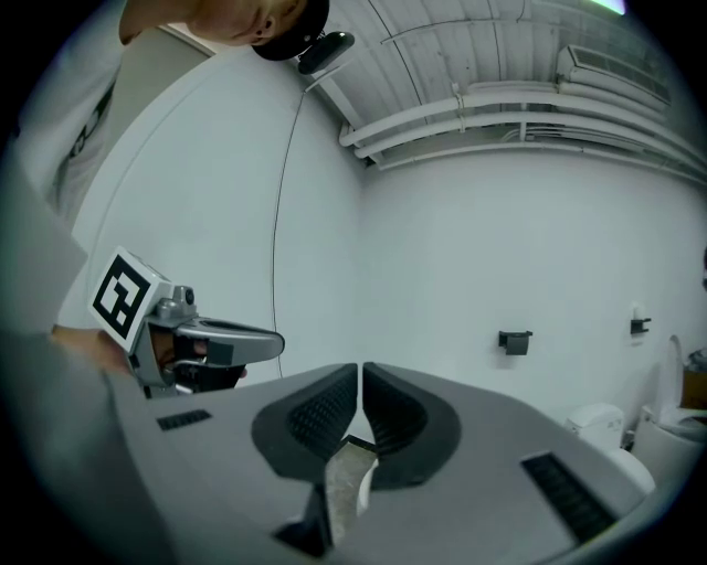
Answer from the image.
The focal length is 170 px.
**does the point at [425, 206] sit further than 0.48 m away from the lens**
Yes.

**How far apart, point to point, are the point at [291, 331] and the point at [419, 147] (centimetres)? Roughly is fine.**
~183 cm.

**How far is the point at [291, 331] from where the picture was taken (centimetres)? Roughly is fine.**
~78 cm.

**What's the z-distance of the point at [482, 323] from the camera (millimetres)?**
~854 mm.

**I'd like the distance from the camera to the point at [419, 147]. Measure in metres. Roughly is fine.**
~1.27 m.

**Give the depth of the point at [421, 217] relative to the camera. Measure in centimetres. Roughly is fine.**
~115 cm.

